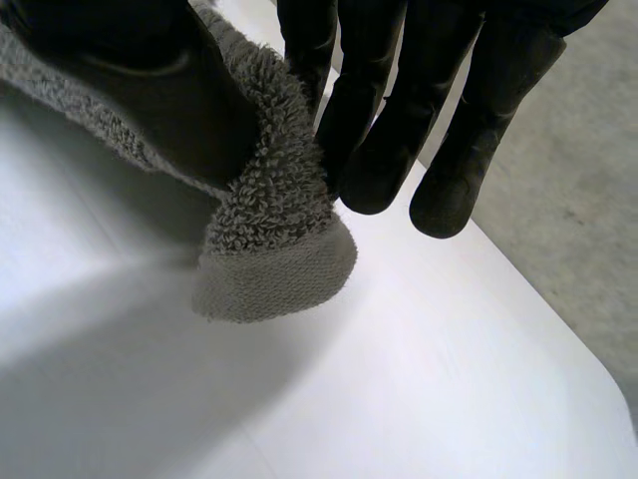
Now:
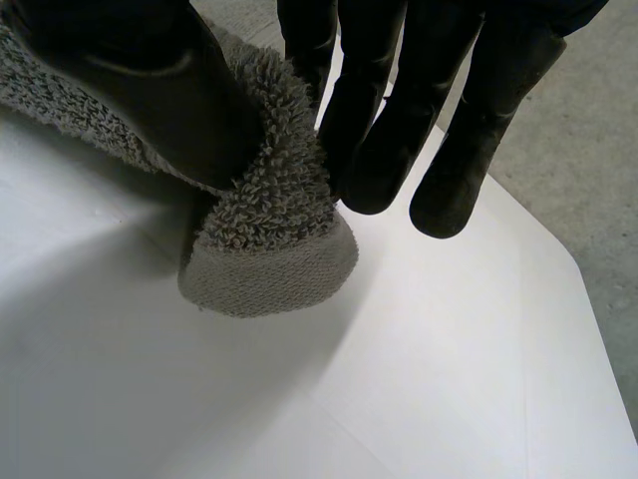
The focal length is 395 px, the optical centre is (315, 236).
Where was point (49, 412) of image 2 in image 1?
out of view
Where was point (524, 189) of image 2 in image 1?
[570, 308]
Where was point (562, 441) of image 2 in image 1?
out of view
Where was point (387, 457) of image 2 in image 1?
out of view
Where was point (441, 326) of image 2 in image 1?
out of view
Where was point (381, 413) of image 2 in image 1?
out of view
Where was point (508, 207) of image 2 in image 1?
[553, 329]
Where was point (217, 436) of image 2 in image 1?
out of view
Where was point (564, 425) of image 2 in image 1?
out of view
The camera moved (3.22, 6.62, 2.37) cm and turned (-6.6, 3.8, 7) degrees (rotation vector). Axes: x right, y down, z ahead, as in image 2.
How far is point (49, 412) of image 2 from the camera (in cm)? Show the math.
Match in image 1: out of view, so can't triangulate
Estimated depth ≈ 9.8 cm
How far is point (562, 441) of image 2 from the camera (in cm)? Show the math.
Match in image 1: out of view, so can't triangulate
Estimated depth ≈ 23.5 cm
